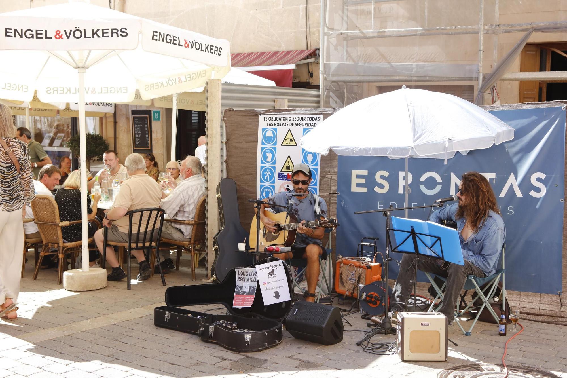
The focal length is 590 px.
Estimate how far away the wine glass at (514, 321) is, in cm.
543.4
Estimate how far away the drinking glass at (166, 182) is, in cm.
823.4
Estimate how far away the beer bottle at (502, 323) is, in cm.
522.3
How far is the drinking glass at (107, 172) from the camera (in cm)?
846.9
